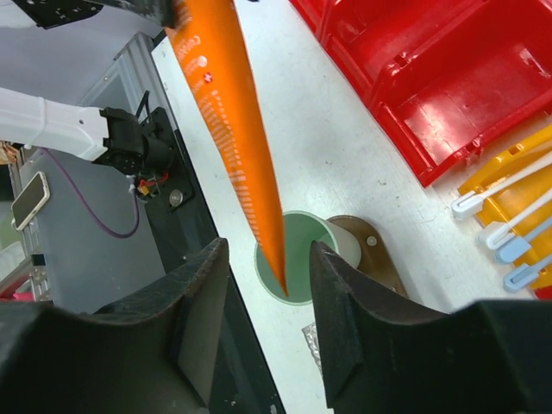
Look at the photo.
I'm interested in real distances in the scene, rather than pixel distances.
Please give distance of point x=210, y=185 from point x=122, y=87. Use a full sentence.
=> A straight line from point x=210, y=185 to point x=122, y=87 would be 336 millimeters long.
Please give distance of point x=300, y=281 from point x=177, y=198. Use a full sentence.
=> A straight line from point x=300, y=281 to point x=177, y=198 would be 328 millimeters long.
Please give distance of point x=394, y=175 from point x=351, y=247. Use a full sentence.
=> A straight line from point x=394, y=175 to point x=351, y=247 would be 127 millimeters long.
